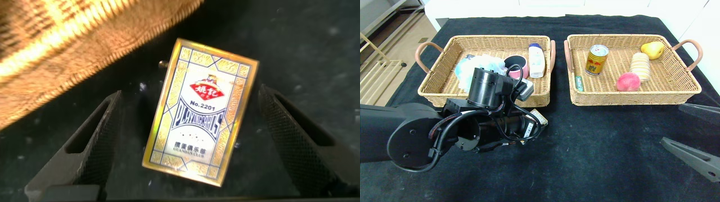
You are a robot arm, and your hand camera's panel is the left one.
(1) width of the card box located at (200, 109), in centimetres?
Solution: 5.9 cm.
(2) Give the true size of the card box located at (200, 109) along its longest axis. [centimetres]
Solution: 9.2 cm.
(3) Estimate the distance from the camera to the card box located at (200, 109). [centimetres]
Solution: 12.5 cm.
